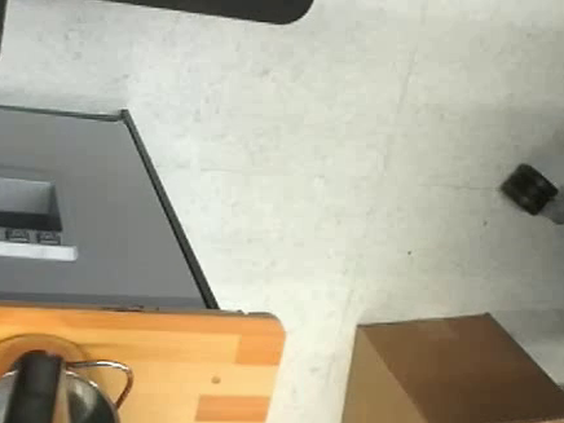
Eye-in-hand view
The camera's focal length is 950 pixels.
Q1. Camera distance of the spot at pixel (252,404)? Measure in m. Round it. Digits only.
A1. 0.8

Q2. how far apart the spot at pixel (483,242) and the spot at pixel (120,158)
Measure in m. Round it. Digits only.
A2. 0.7

Q3. Check: the spot at pixel (120,158) nearer than 2.2 m to camera? (Y/N)
A3. Y

